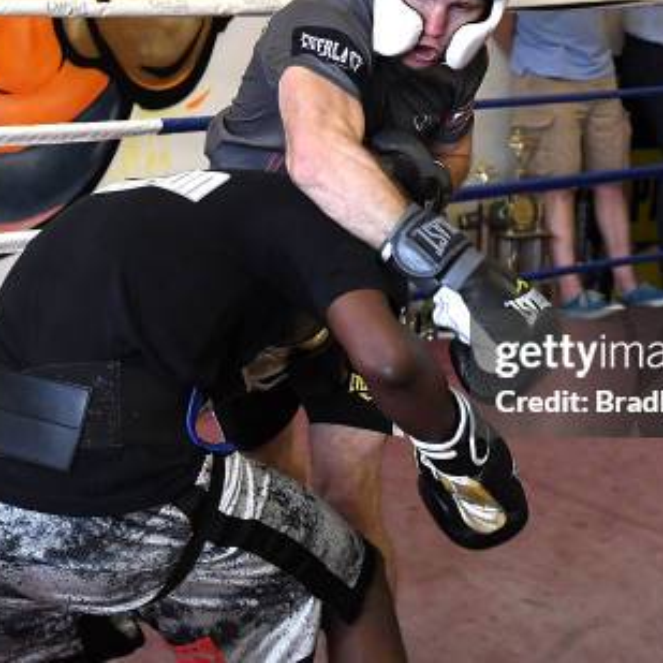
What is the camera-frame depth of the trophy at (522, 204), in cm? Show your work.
Edge pixels: (518, 127), (524, 233)
Actual size across the view ≈ 37.3 cm
Size in pixels = sqrt((524 - 518)^2 + (233 - 127)^2) = 106 px
Focal length ≈ 1700 px
Depth = focal length * actual size / size in pixels = 1700 * 37.3 / 106 = 598.2 cm
